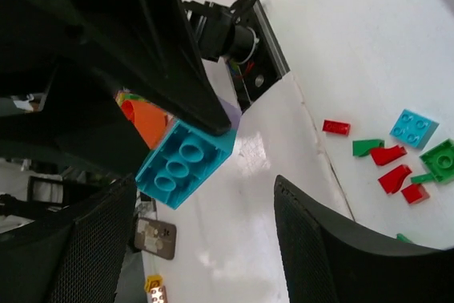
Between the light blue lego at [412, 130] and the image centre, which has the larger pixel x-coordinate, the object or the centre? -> the object
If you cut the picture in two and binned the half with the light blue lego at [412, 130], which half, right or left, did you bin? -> right
